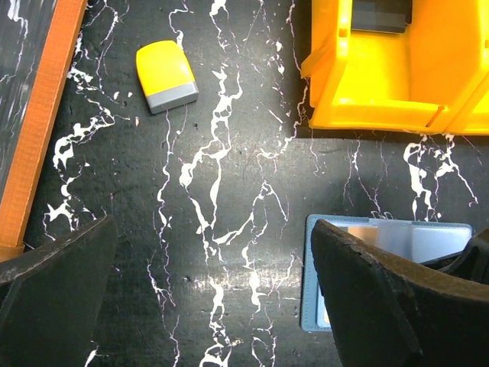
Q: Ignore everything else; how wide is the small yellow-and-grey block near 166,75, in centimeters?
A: 4.3 cm
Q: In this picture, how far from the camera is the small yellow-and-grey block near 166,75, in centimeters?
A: 26.9 cm
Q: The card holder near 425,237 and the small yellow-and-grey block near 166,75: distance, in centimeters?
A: 27.7 cm
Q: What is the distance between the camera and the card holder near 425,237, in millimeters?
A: 306 mm
